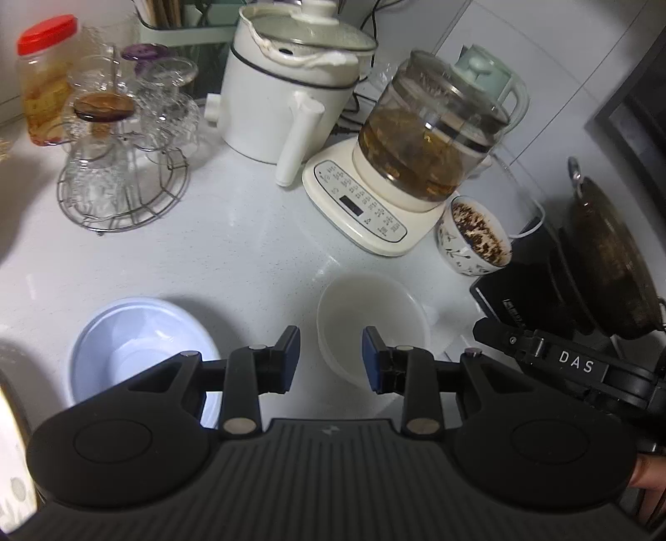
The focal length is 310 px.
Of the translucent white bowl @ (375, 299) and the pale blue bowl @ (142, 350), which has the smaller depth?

the pale blue bowl

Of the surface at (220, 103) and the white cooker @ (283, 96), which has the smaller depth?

the white cooker @ (283, 96)

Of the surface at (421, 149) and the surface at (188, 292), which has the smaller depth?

the surface at (188, 292)

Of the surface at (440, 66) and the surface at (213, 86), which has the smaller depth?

the surface at (440, 66)

